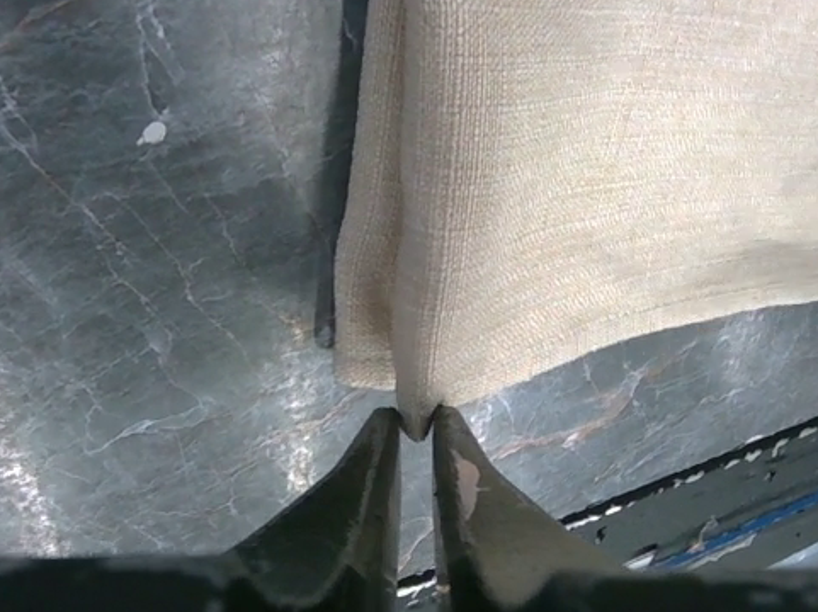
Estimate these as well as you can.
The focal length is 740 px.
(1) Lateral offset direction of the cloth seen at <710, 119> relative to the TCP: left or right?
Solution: right
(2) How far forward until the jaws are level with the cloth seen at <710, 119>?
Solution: roughly 64 millimetres
